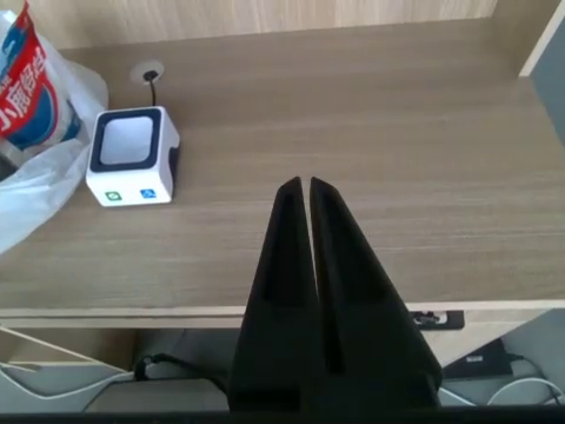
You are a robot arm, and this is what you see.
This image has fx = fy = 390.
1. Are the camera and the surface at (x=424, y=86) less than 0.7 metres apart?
yes
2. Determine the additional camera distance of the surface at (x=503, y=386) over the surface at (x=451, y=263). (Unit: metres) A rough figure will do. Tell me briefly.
Estimated 0.63 metres.
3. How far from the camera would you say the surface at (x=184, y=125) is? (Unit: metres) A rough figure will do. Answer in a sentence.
Its depth is about 0.58 metres.
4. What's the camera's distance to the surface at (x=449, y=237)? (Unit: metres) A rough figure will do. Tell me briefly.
Estimated at 0.46 metres.
